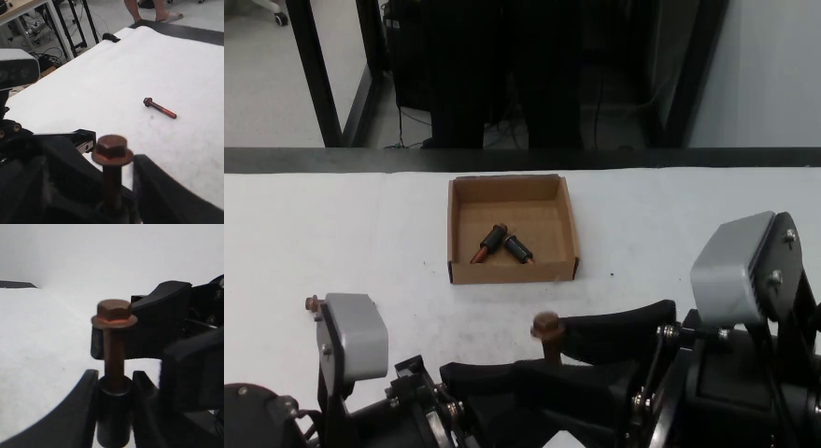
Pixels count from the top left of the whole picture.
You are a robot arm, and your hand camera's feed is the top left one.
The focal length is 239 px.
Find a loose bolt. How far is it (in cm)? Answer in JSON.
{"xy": [159, 108], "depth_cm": 47.1}
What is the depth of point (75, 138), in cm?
21.4
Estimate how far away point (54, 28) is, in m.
1.990
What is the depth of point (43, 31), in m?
3.337
